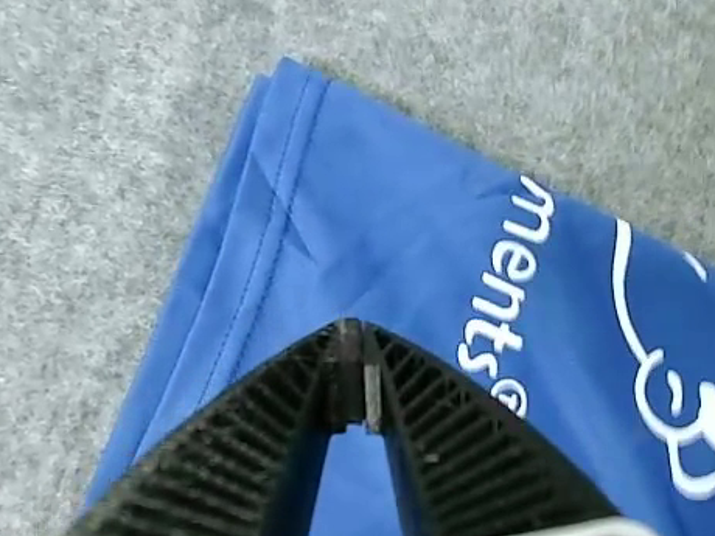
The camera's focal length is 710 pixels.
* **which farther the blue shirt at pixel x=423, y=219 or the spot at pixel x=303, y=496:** blue shirt at pixel x=423, y=219
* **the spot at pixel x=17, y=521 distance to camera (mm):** 222
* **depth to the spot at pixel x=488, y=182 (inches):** 8
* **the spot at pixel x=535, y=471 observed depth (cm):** 9
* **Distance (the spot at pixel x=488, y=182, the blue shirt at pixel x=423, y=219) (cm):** 2
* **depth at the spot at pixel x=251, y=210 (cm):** 21
